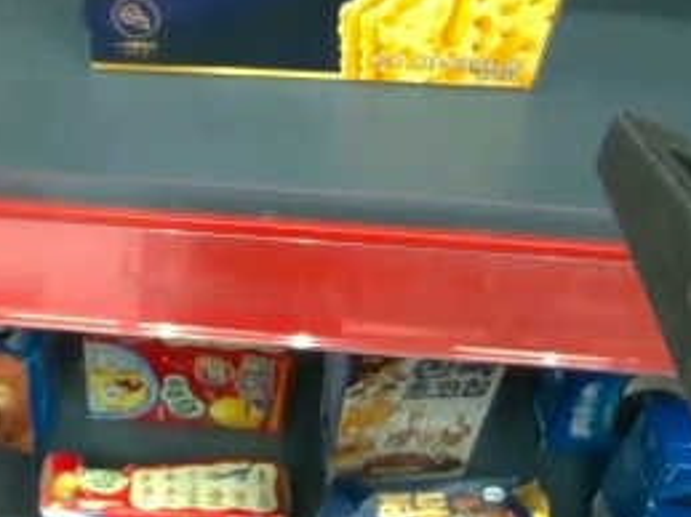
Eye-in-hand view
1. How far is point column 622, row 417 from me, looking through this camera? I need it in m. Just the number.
0.636
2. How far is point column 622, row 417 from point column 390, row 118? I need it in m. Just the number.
0.415
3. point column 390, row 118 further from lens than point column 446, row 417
no
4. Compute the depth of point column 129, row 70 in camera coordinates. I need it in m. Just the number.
0.282
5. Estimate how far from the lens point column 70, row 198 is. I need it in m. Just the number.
0.244
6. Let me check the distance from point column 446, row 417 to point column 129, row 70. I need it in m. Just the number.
0.376
